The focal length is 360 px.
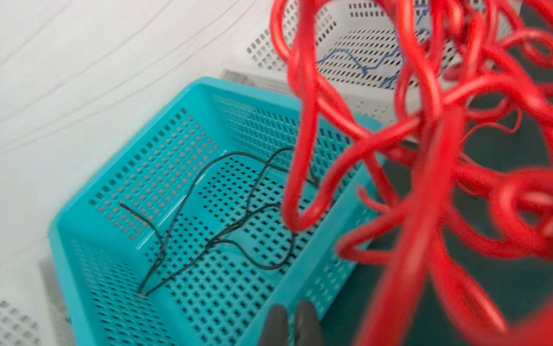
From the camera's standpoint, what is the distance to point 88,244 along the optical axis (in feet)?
1.499

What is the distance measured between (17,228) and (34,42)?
0.686 ft

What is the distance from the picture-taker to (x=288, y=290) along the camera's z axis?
23.7 centimetres

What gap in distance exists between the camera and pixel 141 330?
35.7cm

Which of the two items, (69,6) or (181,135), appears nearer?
(69,6)

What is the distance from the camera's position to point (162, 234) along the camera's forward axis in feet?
1.676

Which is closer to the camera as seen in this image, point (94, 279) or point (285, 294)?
point (285, 294)

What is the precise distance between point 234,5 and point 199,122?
18.3cm

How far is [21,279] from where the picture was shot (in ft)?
1.407

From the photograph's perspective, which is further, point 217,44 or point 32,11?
point 217,44

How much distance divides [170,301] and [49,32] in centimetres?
31.9

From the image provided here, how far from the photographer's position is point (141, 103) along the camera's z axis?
50.3 centimetres

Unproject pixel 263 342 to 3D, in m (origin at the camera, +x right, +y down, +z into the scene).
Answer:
(-0.003, 0.032, 0.079)

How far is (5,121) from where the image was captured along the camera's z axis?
1.369ft

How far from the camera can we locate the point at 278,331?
0.271 feet

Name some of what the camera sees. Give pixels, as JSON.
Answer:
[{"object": "blue cable", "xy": [360, 65]}]

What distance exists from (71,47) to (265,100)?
0.817 feet

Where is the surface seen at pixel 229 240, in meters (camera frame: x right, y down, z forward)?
(-0.051, 0.066, 0.416)
